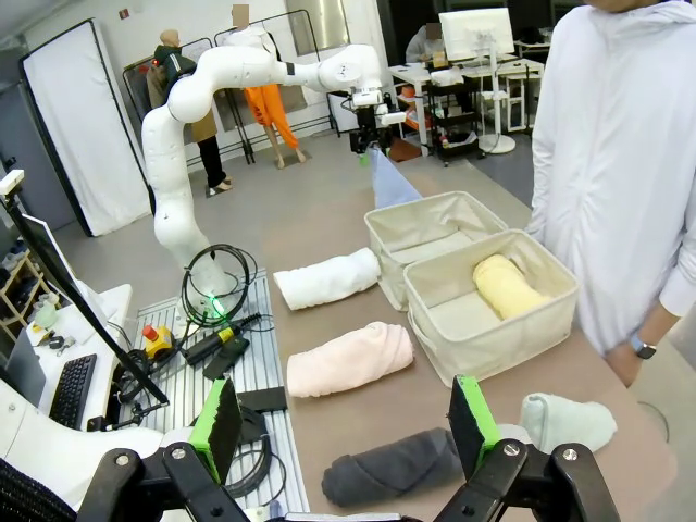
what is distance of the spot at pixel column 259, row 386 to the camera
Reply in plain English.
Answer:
The spot at pixel column 259, row 386 has a depth from the camera of 0.940 m.
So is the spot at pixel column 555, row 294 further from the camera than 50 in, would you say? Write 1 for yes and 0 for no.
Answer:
0
